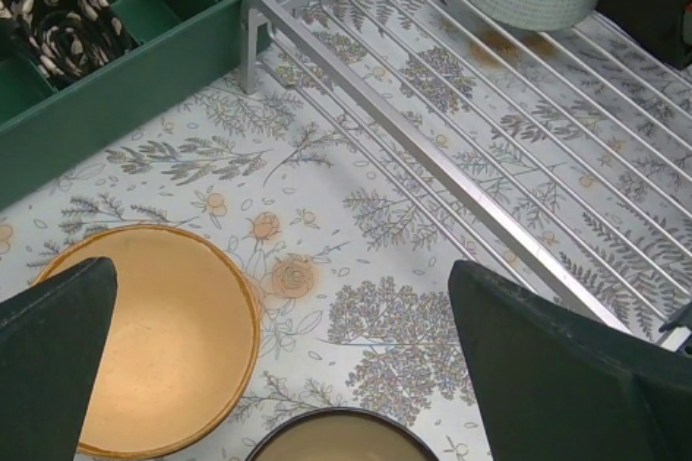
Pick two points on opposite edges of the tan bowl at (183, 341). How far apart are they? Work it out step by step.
Real size ≈ 10.9 cm
Opposite edges: (131, 227), (185, 445)
Apparent size = √((185 - 131)² + (445 - 227)²) = 225 px
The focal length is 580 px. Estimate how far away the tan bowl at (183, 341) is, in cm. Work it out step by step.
Depth = focal length · real size / apparent size = 580 · 10.9 / 225 = 28.1 cm
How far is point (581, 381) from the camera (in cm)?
8.5
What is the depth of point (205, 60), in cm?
38.2
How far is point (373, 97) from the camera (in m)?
0.312
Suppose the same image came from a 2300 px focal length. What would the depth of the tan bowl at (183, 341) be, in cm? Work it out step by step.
Depth = focal length · real size / apparent size = 2300 · 10.9 / 225 = 111.4 cm
